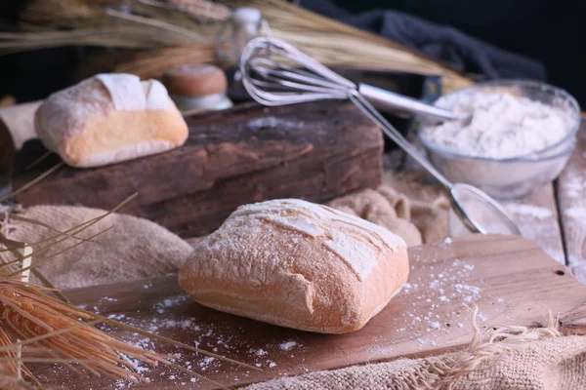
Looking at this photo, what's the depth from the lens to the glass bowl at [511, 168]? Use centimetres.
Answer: 82.6
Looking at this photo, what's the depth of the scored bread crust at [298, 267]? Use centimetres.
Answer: 60.2
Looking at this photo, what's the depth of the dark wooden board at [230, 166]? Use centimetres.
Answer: 79.6
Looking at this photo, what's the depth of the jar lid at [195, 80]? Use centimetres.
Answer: 87.9
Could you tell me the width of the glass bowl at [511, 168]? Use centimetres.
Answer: 11.9
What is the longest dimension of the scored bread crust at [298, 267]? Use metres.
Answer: 0.131
